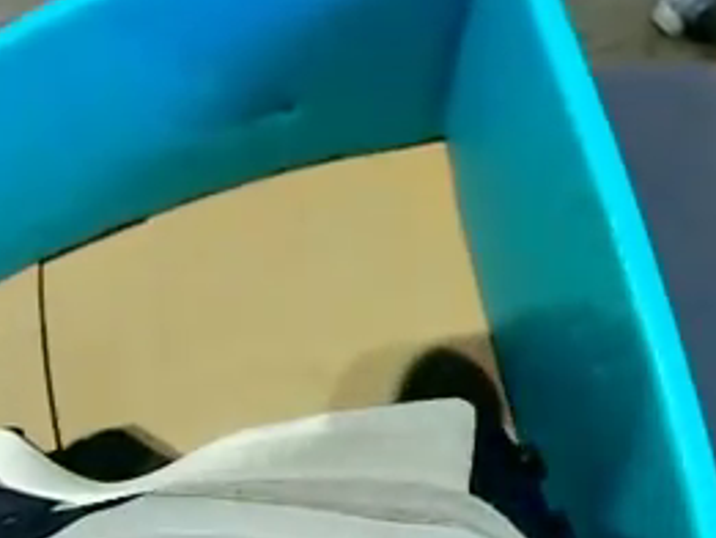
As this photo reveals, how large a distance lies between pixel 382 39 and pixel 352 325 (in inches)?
4.58

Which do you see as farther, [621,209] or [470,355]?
[470,355]

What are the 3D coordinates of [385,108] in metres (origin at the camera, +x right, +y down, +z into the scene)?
(0.008, -0.067, 0.238)

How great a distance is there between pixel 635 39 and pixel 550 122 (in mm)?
1371

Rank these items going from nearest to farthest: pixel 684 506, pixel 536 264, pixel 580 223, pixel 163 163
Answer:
1. pixel 684 506
2. pixel 580 223
3. pixel 536 264
4. pixel 163 163

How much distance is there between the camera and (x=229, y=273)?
258 millimetres

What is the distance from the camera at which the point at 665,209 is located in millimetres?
259

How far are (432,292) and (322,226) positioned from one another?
5.8 centimetres

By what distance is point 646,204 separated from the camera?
0.853 feet

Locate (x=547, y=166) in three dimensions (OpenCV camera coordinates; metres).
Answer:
(0.047, -0.027, 0.142)

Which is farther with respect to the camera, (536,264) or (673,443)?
(536,264)

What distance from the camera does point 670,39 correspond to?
1248mm

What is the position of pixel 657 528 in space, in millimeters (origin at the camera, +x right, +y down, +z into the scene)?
(66, 59, 108)

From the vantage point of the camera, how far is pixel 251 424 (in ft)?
0.784

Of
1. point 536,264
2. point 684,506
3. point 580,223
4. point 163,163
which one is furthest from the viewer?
point 163,163

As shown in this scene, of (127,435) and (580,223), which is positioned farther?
(127,435)

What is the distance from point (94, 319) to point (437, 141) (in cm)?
18.1

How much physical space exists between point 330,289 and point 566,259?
0.130 meters

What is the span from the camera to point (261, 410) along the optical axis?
240 mm

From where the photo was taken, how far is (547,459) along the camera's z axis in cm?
18.9

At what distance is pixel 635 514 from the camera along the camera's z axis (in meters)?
0.119

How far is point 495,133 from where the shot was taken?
0.598 ft

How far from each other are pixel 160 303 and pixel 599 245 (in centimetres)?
20.1
